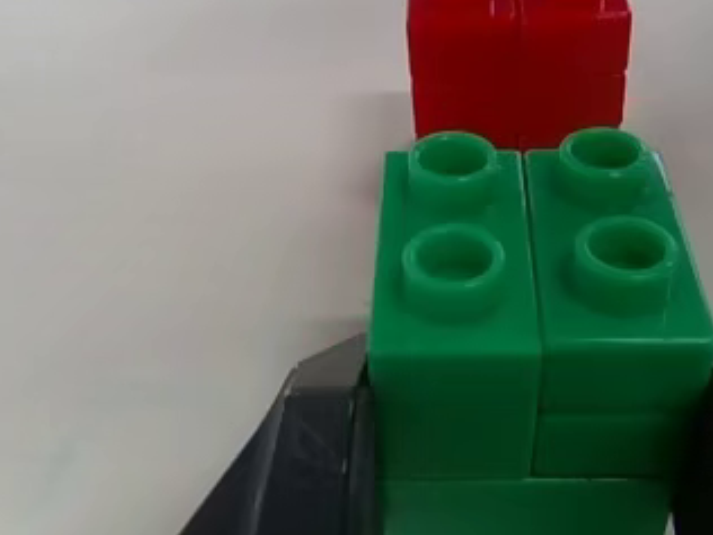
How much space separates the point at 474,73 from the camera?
0.388 feet

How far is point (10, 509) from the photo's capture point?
0.11 meters

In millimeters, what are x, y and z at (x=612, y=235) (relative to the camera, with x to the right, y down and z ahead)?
(26, -3, 87)

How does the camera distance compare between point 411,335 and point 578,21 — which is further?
point 578,21

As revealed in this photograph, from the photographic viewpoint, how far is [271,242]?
139 mm

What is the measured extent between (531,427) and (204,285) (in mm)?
63

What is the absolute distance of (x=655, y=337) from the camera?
77 mm

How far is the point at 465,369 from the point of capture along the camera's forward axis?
8.1 centimetres

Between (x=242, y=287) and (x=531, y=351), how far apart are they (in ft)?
0.20

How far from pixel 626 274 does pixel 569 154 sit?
25 millimetres

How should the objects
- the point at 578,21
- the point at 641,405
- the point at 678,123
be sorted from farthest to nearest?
the point at 678,123, the point at 578,21, the point at 641,405

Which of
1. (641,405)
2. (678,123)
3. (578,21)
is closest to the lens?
(641,405)

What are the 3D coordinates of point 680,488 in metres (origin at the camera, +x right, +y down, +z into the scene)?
(0.034, 0.023, 0.089)

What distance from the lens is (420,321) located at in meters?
0.08

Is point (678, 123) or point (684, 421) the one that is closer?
point (684, 421)

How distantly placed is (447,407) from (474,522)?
1.9 centimetres

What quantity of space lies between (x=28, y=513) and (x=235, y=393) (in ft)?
0.09

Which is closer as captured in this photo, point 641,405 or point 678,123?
point 641,405

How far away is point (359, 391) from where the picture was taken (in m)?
0.08

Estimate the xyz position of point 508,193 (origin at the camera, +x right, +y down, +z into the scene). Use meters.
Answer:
(0.018, -0.009, 0.102)

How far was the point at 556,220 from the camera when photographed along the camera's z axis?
0.313 feet

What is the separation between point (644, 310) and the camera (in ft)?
0.26
